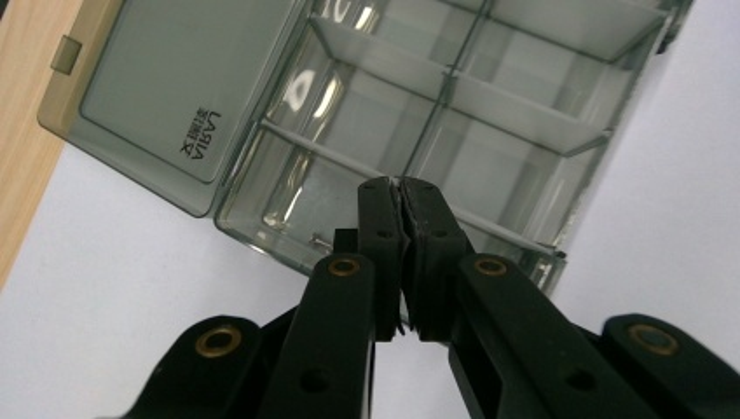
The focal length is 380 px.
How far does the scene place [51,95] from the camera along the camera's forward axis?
20.9 cm

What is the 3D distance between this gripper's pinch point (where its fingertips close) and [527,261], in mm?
81

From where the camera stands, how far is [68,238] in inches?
8.41

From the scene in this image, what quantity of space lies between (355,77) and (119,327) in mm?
187

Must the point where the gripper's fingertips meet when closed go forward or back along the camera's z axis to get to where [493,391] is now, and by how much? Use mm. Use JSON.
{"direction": "back", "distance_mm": 46}

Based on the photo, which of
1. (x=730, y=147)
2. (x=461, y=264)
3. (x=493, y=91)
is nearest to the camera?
(x=461, y=264)

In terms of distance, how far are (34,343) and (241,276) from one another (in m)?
0.131

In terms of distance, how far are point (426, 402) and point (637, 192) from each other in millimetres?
141

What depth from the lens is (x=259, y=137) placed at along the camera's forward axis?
0.540 ft

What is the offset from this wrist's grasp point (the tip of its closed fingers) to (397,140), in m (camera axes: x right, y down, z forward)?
(0.004, -0.037, 0.079)

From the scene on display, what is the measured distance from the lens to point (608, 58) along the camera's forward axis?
176mm

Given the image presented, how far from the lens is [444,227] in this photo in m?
0.083

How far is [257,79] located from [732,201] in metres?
0.228

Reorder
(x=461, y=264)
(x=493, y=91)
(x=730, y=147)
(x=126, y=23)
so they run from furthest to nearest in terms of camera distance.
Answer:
(x=126, y=23)
(x=730, y=147)
(x=493, y=91)
(x=461, y=264)

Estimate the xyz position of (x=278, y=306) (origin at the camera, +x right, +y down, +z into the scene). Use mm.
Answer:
(-48, 50, 197)

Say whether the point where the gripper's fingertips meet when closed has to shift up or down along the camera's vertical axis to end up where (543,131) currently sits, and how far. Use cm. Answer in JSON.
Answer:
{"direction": "up", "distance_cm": 3.6}

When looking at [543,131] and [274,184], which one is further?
[274,184]

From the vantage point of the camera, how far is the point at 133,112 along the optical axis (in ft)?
0.662

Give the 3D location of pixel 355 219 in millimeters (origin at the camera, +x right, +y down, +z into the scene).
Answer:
(-8, 5, 192)

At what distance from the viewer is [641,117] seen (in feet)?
0.578

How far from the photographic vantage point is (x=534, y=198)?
0.181 metres

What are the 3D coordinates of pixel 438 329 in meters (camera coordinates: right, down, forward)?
(0.015, 0.026, 0.081)

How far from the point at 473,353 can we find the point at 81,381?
0.238 metres

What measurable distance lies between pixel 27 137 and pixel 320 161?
0.584ft

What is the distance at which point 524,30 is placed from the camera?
18.3 centimetres

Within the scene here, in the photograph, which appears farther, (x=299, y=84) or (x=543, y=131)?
(x=299, y=84)

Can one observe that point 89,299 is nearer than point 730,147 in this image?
No
